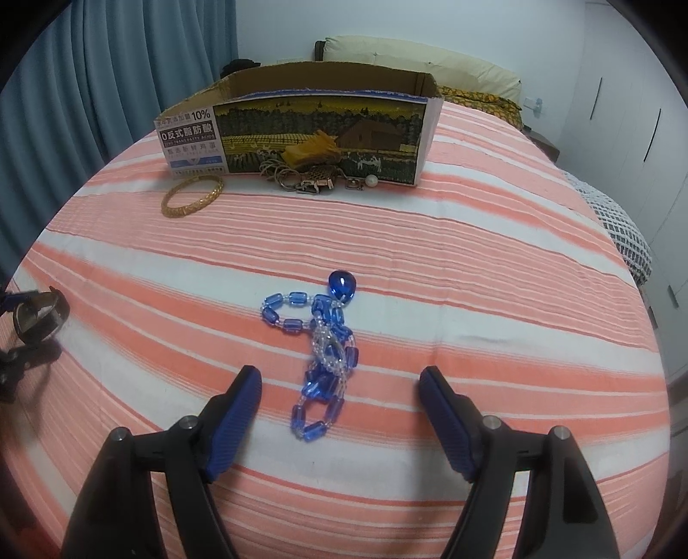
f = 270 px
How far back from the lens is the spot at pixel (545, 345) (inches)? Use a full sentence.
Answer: The spot at pixel (545, 345) sits 5.0in from the camera.
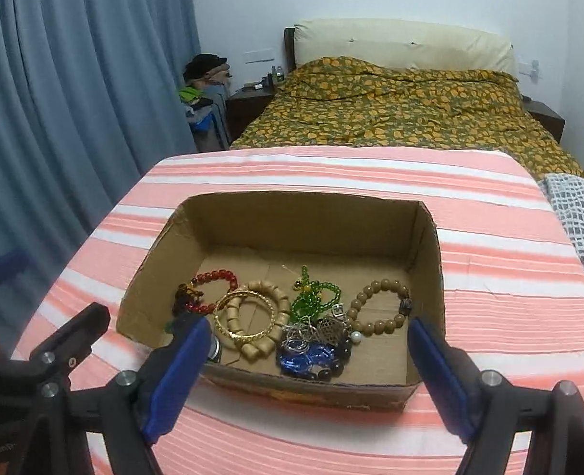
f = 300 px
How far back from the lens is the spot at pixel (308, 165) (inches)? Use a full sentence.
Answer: The spot at pixel (308, 165) sits 22.3in from the camera.
